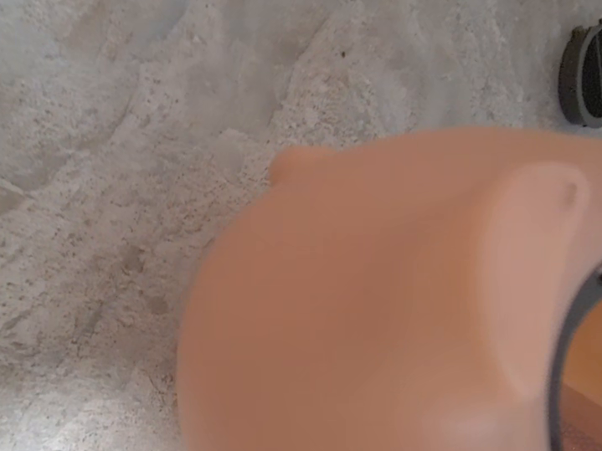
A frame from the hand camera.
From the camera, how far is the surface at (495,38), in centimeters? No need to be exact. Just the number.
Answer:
22
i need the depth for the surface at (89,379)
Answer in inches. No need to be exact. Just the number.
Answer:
5
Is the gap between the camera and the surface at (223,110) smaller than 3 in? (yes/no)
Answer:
No
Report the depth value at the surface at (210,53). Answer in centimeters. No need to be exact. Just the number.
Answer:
15
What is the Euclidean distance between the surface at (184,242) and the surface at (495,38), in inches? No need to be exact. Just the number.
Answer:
5
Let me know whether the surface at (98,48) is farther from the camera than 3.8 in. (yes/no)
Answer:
Yes
